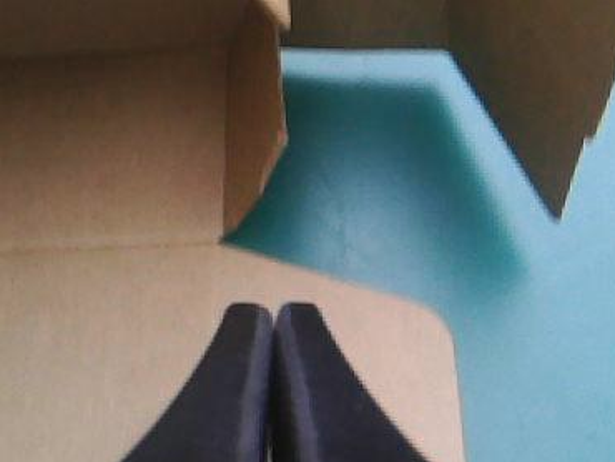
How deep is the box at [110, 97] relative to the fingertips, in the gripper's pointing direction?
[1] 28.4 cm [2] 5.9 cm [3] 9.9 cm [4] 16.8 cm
[1] 28.4 cm
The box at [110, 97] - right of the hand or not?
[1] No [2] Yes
[1] No
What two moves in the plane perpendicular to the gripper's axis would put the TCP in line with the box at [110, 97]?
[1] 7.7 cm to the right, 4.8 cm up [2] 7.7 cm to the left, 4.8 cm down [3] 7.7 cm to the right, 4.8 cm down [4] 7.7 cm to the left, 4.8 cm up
[2] 7.7 cm to the left, 4.8 cm down
